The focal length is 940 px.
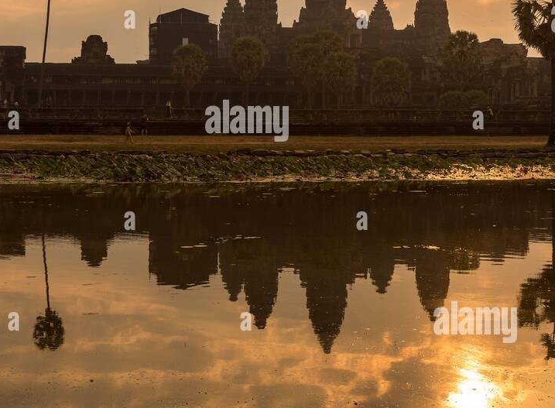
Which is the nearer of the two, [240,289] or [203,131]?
[240,289]

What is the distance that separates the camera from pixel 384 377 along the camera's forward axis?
380 inches

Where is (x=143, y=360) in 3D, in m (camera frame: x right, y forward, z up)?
(-1.45, 10.21, -1.69)

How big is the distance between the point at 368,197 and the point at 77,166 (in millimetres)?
14669

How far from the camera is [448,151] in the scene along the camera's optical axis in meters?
48.4

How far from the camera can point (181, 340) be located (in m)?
11.2

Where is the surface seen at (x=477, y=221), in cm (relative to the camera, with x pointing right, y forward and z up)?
(494, 2332, -43)

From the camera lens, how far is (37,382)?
30.6 feet

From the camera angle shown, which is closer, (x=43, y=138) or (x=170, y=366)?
(x=170, y=366)

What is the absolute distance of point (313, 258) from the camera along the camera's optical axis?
17180 millimetres

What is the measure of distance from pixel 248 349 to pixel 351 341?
130 centimetres

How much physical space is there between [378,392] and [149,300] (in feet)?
16.8

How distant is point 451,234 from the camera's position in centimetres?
2081

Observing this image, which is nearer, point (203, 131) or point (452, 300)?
point (452, 300)

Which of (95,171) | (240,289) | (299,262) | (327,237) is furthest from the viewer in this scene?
(95,171)

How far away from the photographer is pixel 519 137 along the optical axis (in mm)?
62635

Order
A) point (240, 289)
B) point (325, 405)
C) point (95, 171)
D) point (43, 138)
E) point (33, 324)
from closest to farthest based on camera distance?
1. point (325, 405)
2. point (33, 324)
3. point (240, 289)
4. point (95, 171)
5. point (43, 138)

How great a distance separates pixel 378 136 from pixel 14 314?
48.7 meters

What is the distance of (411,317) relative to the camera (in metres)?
12.5

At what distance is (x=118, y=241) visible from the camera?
19.4 metres

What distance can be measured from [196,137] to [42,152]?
15.5 metres

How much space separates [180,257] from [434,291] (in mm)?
5219

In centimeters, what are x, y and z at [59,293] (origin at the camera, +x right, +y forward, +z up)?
(-325, 1390, -132)
